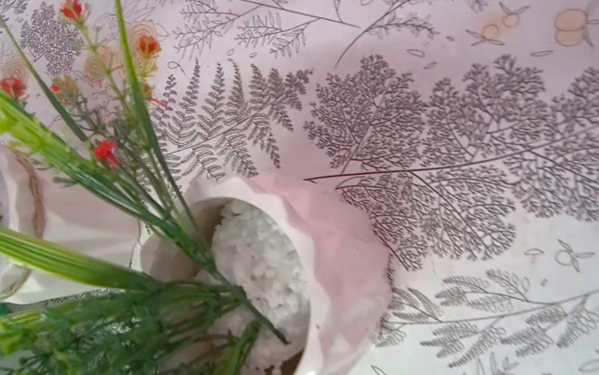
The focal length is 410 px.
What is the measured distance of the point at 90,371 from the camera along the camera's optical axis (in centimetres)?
11.3

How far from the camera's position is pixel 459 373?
0.186 meters

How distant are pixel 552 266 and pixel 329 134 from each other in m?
0.116

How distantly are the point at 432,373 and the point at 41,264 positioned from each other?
16.7 cm

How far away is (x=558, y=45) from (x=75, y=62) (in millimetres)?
321

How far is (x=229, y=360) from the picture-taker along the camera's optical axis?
0.522 feet

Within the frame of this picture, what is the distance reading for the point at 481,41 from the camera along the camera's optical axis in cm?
19.1

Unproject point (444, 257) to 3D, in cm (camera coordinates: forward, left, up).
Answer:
(19.2, -6.7, -3.0)

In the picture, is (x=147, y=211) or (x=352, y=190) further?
(x=352, y=190)

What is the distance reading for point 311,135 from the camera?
224mm

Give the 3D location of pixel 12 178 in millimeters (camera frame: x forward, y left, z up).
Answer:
(207, 152, 5)

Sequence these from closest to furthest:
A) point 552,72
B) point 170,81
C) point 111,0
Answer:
point 552,72 → point 170,81 → point 111,0

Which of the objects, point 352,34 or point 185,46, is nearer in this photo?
point 352,34

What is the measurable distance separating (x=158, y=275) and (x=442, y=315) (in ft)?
0.418

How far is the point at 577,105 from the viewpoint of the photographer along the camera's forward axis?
0.175 metres

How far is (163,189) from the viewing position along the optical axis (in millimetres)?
147

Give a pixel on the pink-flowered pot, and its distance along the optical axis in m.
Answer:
(337, 276), 0.144 m

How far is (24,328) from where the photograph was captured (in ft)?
0.330
